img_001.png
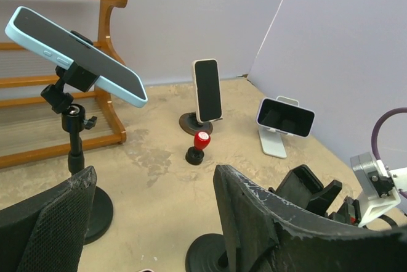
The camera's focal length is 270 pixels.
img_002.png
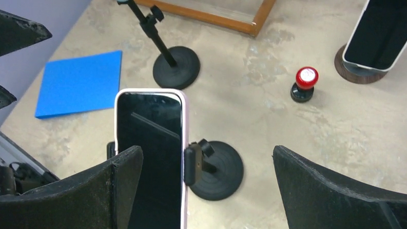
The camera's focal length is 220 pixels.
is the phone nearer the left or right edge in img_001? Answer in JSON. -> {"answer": "left"}
